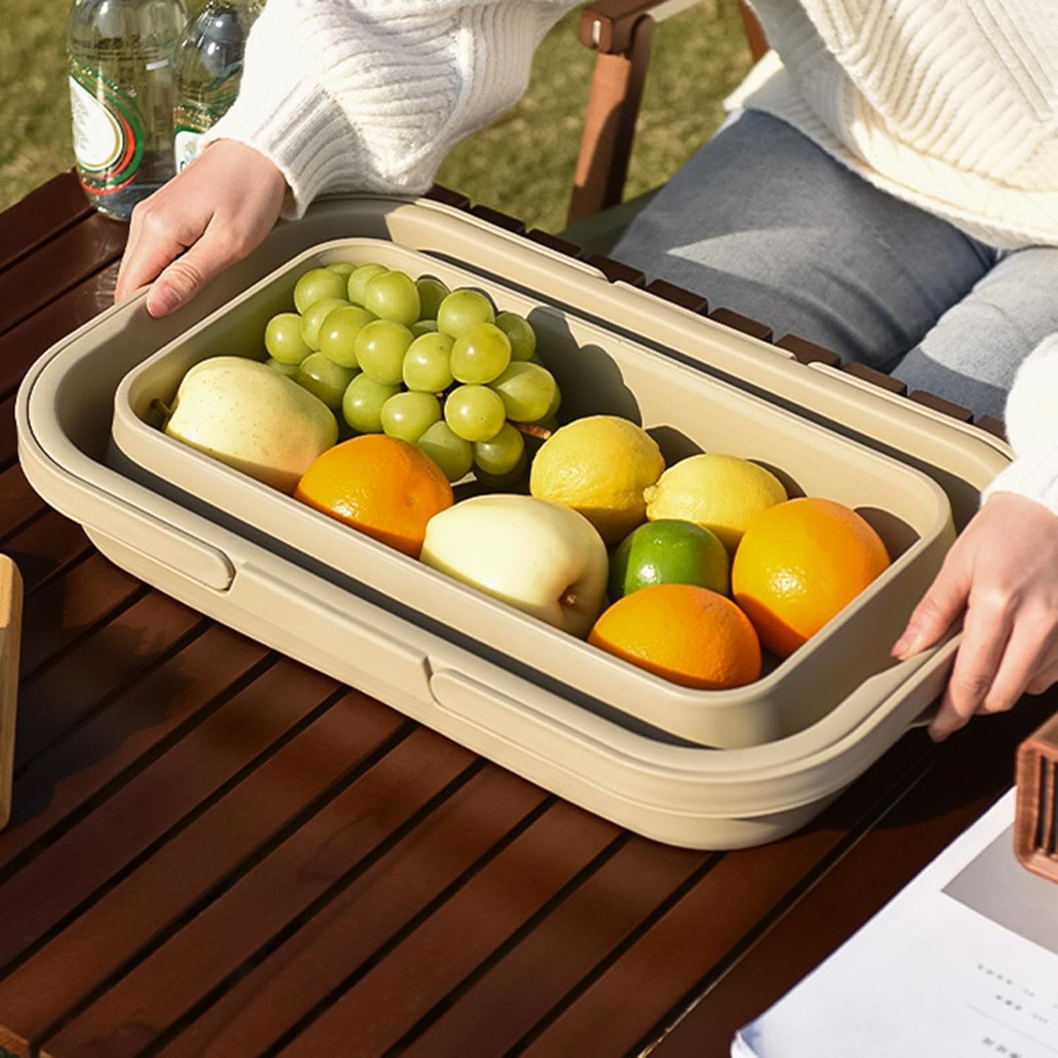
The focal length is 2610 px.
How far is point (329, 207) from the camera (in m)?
1.45
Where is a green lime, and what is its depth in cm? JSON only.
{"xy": [669, 558], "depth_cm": 119.2}
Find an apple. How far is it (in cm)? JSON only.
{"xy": [524, 556], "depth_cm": 117.4}
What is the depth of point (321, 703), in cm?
121.7
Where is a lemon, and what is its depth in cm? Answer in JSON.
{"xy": [714, 494], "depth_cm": 123.2}
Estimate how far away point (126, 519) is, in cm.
121.4
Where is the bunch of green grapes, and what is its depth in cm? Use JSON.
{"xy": [419, 365], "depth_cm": 127.0}
